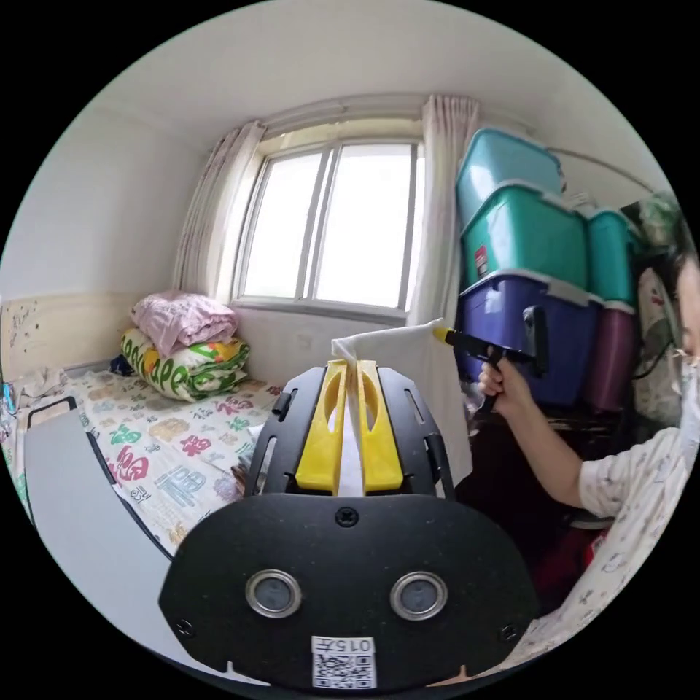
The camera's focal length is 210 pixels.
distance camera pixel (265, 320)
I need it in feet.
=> 6.7 feet.
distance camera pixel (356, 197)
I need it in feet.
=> 6.2 feet.
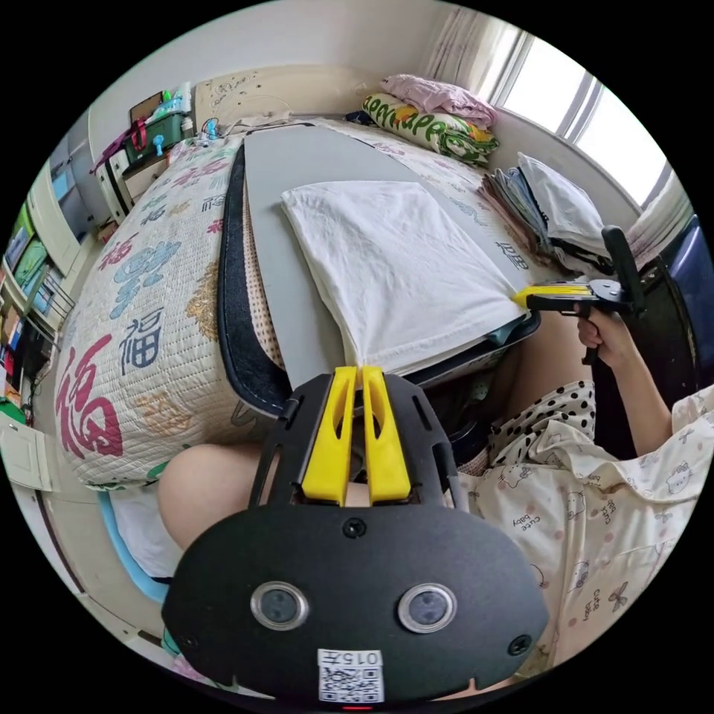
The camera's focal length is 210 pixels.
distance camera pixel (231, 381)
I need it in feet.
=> 1.0 feet.
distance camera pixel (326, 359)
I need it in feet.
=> 1.1 feet.
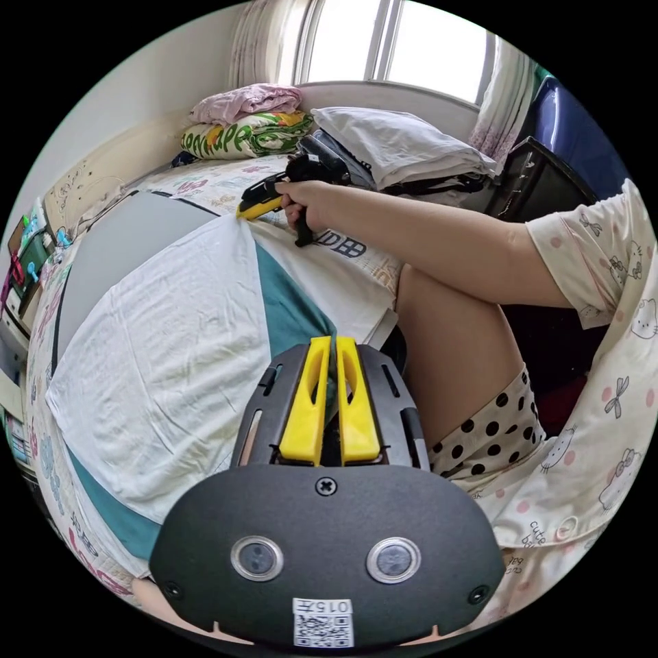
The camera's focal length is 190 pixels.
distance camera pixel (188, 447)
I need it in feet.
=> 0.7 feet.
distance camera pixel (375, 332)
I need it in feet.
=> 1.1 feet.
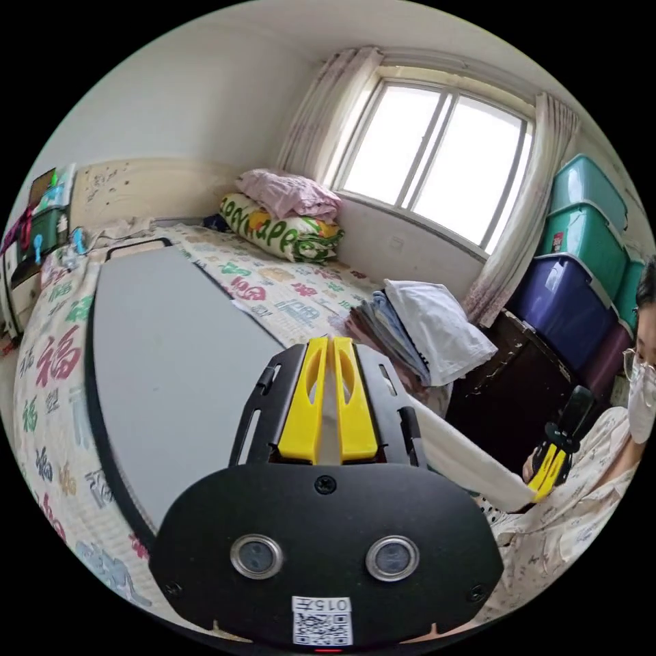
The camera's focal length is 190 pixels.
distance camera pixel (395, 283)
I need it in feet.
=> 3.2 feet.
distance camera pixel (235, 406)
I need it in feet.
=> 1.7 feet.
